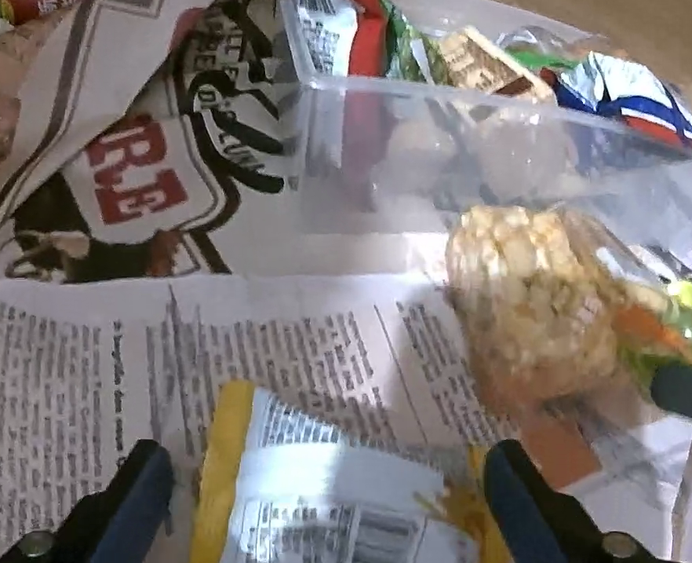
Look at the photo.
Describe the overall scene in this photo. A surface is covered with printed newspaper, and several wrapped items sit on and around it. A see-through container full of packages is toward the back, with a clear bag of pale, lumpy pieces in front of it. Dark gripper fingers reach in from the bottom edge.
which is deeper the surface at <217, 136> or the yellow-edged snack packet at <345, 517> The surface at <217, 136>.
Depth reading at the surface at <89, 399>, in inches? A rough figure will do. Approx. 5 inches.
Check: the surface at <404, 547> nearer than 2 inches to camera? Nope.
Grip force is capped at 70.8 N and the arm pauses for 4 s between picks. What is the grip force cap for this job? 70.8 N
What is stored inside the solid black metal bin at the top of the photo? The bin is actually clear plastic, and it holds assorted wrapped packages.
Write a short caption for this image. A gripper reaches toward packaged goods laid out on newspaper.
